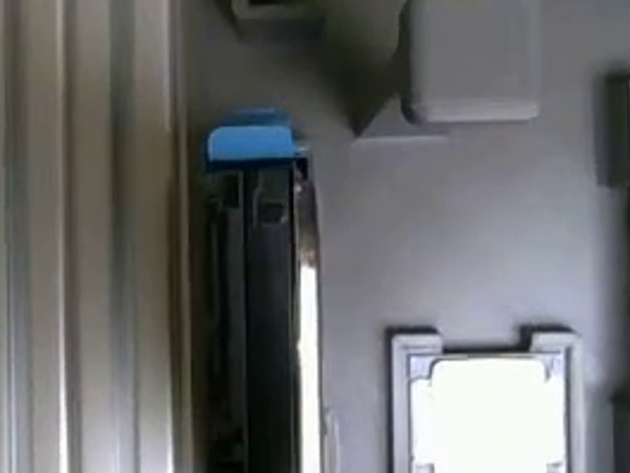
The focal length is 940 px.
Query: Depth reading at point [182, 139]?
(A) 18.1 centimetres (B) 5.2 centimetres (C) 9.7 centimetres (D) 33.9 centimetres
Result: (D)
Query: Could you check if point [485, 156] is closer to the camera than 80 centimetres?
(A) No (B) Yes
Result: (B)
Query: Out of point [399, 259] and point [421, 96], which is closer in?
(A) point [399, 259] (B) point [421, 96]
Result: (B)
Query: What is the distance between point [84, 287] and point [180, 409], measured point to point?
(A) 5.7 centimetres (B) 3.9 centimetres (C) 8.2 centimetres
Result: (A)
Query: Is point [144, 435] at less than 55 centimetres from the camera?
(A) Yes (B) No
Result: (A)
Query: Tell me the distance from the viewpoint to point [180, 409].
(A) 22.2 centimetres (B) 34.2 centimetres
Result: (B)
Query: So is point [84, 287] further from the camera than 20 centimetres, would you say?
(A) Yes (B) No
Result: (A)
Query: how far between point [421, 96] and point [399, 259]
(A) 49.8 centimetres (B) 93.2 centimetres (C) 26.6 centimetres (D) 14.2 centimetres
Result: (D)
